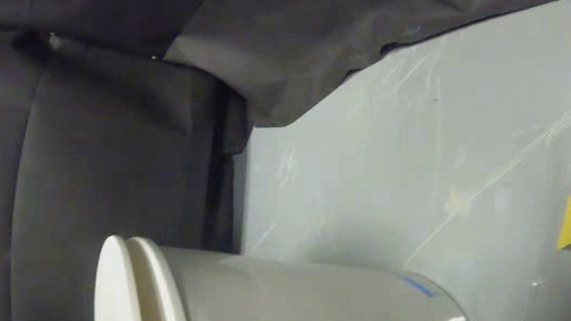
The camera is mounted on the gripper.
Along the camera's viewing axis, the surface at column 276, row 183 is 0.683 m out.
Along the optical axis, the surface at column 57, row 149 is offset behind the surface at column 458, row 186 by 0.247 m.
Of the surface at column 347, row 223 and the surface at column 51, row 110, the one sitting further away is the surface at column 51, row 110.
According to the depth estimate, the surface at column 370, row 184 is 0.457 m from the camera.
